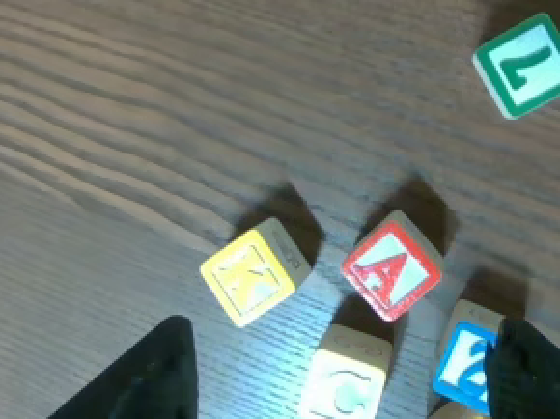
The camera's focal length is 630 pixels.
gripper aperture needed for the yellow-faced cube located at 257,269 in centimeters? Return JSON. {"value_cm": 3.8}
Give me the direct distance from the wooden cube located at 346,375 to the yellow-faced cube located at 257,269. Use centimeters. Return JSON. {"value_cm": 5.4}
What's the distance from my viewpoint to the wooden cube located at 346,375 in centimeters? Return JSON. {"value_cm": 24.4}
